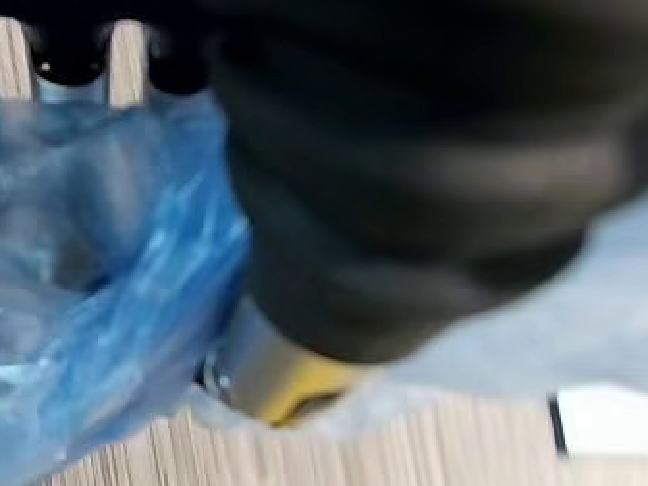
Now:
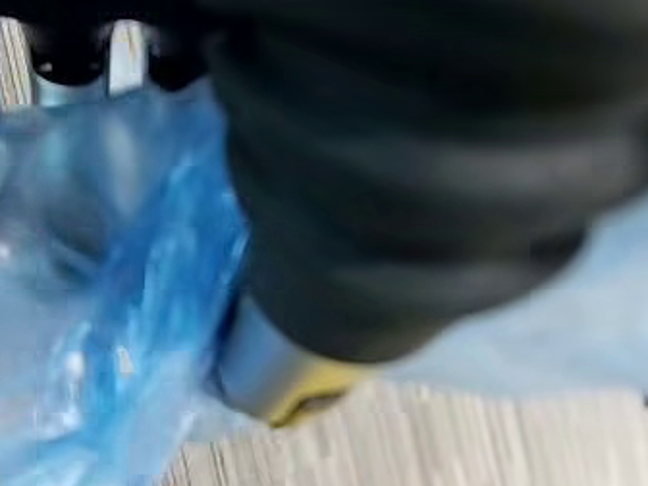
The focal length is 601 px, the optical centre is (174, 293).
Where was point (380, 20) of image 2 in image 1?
on the gripper
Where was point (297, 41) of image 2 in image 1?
on the gripper
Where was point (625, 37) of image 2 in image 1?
on the gripper
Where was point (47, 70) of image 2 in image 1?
on the gripper
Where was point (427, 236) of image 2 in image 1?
on the gripper
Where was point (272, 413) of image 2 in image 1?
on the gripper
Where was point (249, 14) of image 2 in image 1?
on the gripper
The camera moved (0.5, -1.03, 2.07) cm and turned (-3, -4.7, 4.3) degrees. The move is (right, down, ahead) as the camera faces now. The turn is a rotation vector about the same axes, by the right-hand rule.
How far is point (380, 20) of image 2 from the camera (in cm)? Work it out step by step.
Same point in image 1: it moves with the camera, so can't triangulate
Depth ≈ 4.9 cm
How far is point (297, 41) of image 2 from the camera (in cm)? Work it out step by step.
Same point in image 1: it moves with the camera, so can't triangulate
Depth ≈ 5.5 cm
